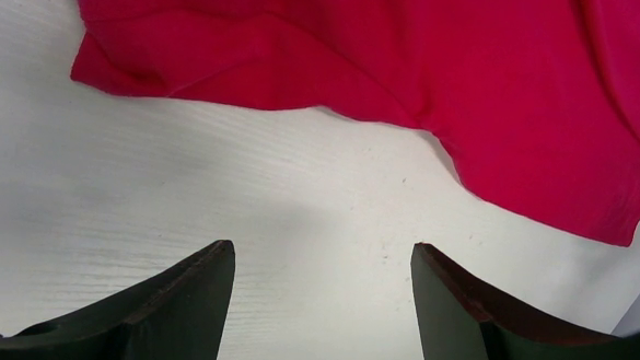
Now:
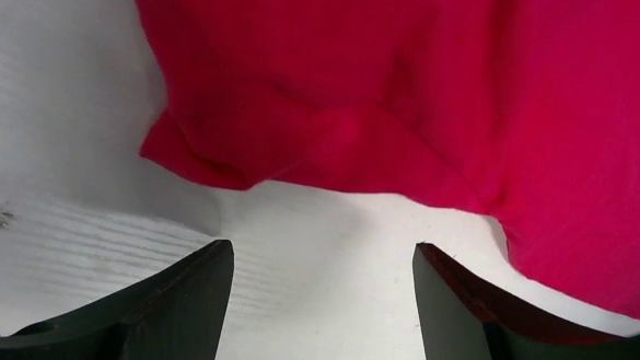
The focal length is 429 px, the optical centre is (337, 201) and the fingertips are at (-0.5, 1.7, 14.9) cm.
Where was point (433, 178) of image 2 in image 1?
[353, 90]
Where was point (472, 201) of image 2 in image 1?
[399, 114]
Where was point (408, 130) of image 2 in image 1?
[312, 38]
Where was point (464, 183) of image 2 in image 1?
[386, 94]
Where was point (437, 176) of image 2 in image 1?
[356, 87]
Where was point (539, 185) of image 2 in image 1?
[464, 95]
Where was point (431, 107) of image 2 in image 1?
[327, 11]
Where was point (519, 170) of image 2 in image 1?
[437, 78]
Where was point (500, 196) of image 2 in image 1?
[426, 107]
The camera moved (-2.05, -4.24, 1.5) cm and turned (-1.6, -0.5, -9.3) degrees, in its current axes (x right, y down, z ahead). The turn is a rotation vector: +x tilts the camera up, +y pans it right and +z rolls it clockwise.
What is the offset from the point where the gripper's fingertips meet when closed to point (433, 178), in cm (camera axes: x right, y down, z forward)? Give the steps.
Match in image 1: (353, 90)
Lens distortion: small
Corrected for the turn = (353, 90) rotated by (1.6, 0.5, 9.3) degrees = (376, 82)
Parallax in y = 82 − 178 = -96 px
Pixels from centre = 82 − 201 = -119 px
Depth = (focal length × move down − pixels from centre × move ahead) / parallax = (429 × (-4.24) − (-119) × 1.5) / (-96) = (-1818.96 − (-178.5)) / (-96) = -1640.46 / (-96) = 17.1 cm
Right of the camera = (x − centre x) × depth / focal length = (433 − 337) × 17.1 / 429 = 3.8 cm
Down from the camera = (y − centre y) × depth / focal length = (178 − 201) × 17.1 / 429 = -0.9 cm
From the fingertips = (right, down, depth) − fingertips = (3.8, -0.9, 17.1) − (-0.5, 1.7, 14.9) = (4.3, -2.6, 2.2) cm
Is that point where the fingertips would close? no
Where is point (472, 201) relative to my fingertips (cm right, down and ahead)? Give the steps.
Match in image 1: (399, 114)
Lens distortion: small
Corrected for the turn = (399, 114) rotated by (1.6, 0.5, 9.3) degrees = (418, 113)
Parallax in y = 113 − 201 = -88 px
Pixels from centre = 113 − 201 = -88 px
Depth = (focal length × move down − pixels from centre × move ahead) / parallax = (429 × (-4.24) − (-88) × 1.5) / (-88) = (-1818.96 − (-132)) / (-88) = -1686.96 / (-88) = 19.2 cm
Right of the camera = (x − centre x) × depth / focal length = (472 − 337) × 19.2 / 429 = 6.0 cm
Down from the camera = (y − centre y) × depth / focal length = (201 − 201) × 19.2 / 429 = 0.0 cm
From the fingertips = (right, down, depth) − fingertips = (6.0, 0.0, 19.2) − (-0.5, 1.7, 14.9) = (6.5, -1.7, 4.3) cm
Is that point where the fingertips would close? no
